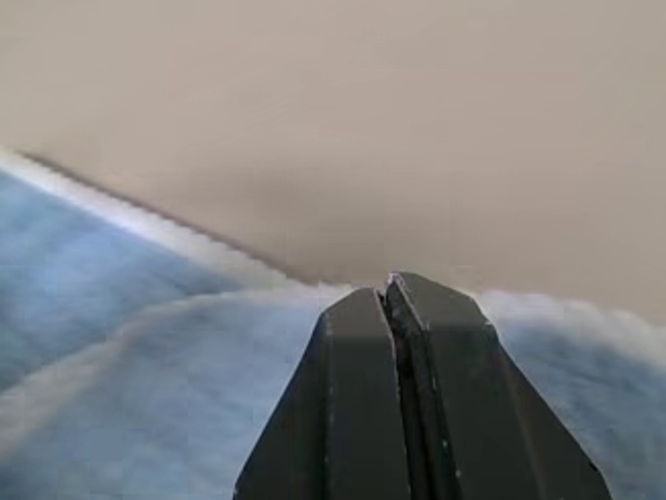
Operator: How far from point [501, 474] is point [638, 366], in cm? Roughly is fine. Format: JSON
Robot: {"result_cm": 6}
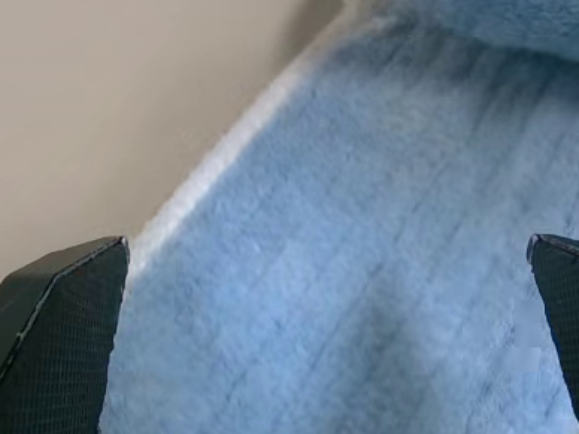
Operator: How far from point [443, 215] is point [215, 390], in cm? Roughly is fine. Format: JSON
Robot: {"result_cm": 7}
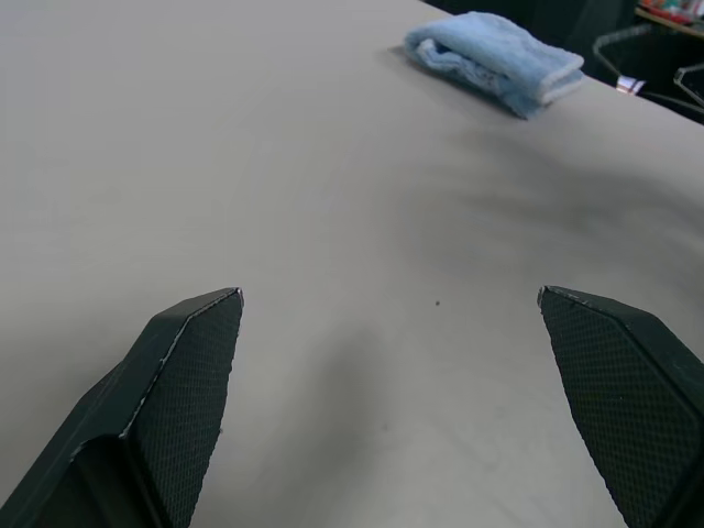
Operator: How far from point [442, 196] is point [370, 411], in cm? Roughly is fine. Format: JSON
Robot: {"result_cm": 14}
